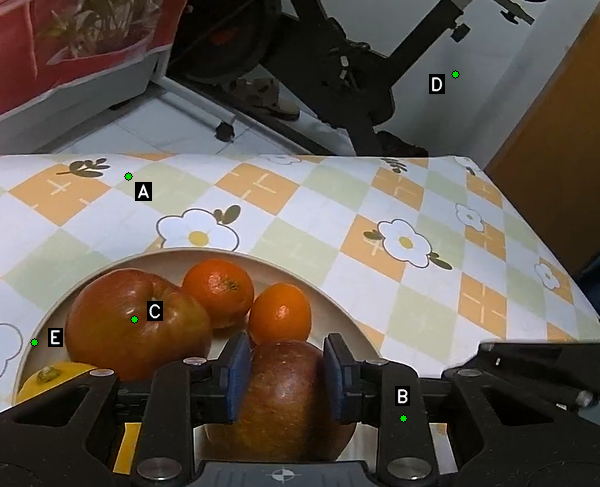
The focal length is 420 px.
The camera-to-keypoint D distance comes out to 1237 millimetres.
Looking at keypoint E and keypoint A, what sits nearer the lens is keypoint E.
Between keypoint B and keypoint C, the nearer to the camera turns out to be keypoint B.
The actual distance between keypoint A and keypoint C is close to 173 millimetres.
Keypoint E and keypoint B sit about 171 millimetres from each other.
